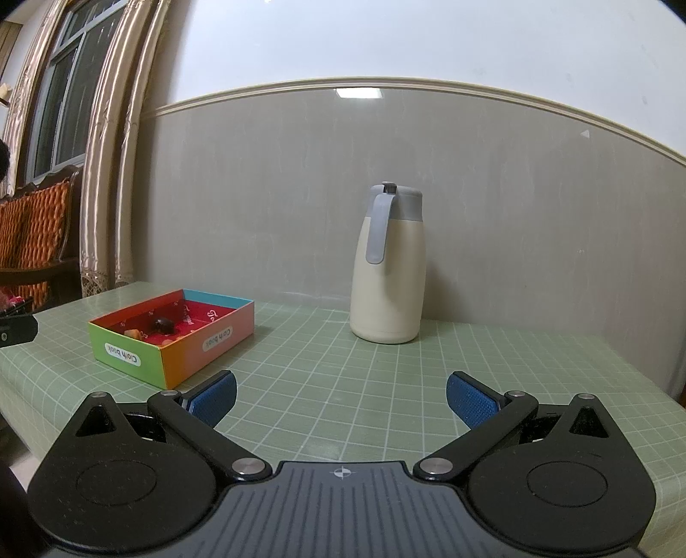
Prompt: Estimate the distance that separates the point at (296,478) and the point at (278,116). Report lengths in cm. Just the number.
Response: 81.0

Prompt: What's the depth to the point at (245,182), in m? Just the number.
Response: 0.742

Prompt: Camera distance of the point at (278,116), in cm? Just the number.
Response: 69.0

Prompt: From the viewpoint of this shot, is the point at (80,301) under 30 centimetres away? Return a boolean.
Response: false

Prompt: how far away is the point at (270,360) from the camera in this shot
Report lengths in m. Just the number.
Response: 0.441

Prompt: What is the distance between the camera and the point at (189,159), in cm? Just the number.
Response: 76.7

